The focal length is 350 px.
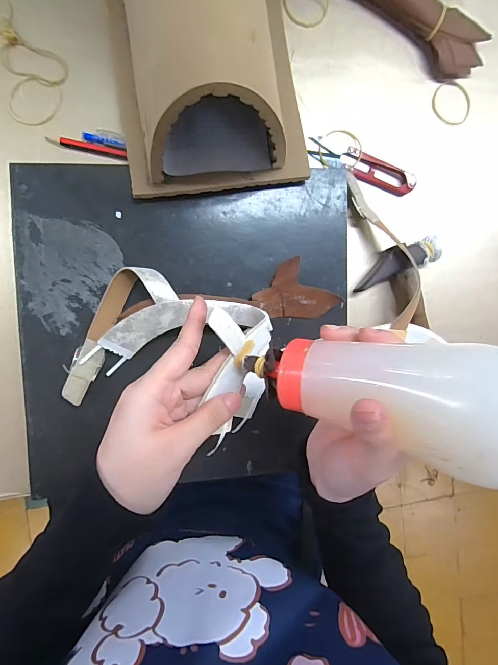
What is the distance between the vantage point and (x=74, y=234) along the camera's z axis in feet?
1.007

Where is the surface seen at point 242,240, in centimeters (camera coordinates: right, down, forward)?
(-0.7, -8.7, 33.0)

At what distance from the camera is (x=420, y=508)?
4.196 ft

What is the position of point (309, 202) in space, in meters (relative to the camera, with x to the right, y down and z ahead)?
(0.059, -0.126, 0.335)

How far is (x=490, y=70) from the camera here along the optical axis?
37.5 centimetres

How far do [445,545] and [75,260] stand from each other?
151.7 centimetres

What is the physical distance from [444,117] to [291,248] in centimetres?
23.2

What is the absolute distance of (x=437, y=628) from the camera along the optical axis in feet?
4.221

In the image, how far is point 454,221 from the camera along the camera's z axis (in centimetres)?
38.6

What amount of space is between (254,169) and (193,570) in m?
0.338

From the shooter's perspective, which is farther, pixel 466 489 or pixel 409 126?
pixel 466 489

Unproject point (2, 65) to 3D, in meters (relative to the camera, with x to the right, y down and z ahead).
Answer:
(-0.220, -0.238, 0.309)

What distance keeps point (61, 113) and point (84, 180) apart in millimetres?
76

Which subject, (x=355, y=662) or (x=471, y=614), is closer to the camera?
(x=355, y=662)

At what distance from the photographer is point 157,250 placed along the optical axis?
1.049ft

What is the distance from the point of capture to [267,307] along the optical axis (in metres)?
0.334

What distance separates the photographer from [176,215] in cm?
31.9

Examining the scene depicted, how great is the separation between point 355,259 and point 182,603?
1.127ft

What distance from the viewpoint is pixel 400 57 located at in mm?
364

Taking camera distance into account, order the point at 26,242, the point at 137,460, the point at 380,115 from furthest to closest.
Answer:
the point at 380,115 → the point at 26,242 → the point at 137,460

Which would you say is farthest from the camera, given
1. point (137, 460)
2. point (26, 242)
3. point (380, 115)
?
point (380, 115)

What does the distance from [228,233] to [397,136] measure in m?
0.215

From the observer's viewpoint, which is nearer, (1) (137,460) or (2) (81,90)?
(1) (137,460)
